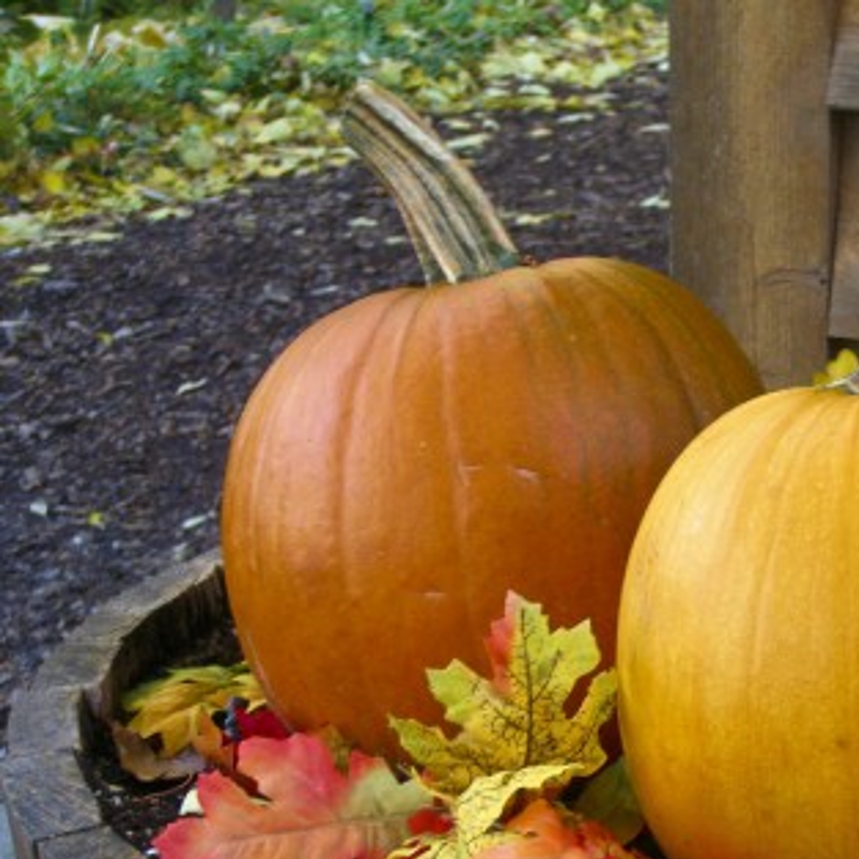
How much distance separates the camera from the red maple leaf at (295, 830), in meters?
1.324 m

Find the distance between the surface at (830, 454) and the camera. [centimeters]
124.5 cm

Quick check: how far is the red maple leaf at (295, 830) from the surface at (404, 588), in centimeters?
13.9 cm

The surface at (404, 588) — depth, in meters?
1.402 m

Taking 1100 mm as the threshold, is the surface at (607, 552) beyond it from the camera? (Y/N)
Y

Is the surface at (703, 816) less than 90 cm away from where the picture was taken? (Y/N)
N

